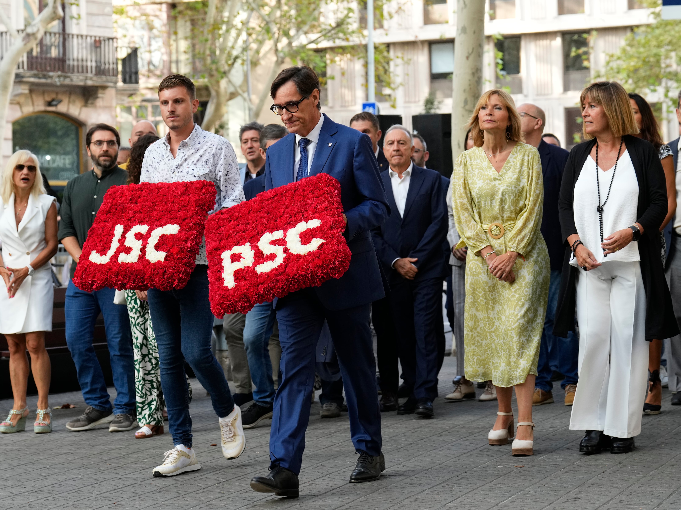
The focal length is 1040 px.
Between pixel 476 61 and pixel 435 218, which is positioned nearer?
pixel 435 218

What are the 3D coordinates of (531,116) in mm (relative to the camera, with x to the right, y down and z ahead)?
(1686, -1219, 9144)

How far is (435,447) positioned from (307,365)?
1.69m

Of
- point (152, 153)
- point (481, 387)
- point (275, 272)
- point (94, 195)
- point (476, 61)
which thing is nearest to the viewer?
point (275, 272)

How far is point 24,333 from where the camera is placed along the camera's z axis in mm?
8447

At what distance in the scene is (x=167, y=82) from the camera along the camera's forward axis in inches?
260

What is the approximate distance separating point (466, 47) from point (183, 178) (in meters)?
8.73

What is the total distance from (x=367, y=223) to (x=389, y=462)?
176 cm

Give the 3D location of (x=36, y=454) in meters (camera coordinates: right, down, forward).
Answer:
(-2.16, 1.43, 7.38)

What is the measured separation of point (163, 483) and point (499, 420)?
2.31 metres

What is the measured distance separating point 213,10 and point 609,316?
28.1 metres

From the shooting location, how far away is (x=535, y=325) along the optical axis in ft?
22.9

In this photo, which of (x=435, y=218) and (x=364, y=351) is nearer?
(x=364, y=351)

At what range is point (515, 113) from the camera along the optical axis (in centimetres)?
713

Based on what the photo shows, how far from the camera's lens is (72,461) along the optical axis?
7.09m

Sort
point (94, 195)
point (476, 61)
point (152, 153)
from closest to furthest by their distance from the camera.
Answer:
1. point (152, 153)
2. point (94, 195)
3. point (476, 61)

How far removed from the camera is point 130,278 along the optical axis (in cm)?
629

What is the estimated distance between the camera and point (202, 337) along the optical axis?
6397mm

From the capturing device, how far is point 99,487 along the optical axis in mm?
6219

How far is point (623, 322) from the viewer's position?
661 centimetres

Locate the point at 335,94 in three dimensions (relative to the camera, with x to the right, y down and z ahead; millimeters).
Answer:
(-259, -8368, 53906)

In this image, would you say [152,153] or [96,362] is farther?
[96,362]

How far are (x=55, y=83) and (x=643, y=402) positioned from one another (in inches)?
1297
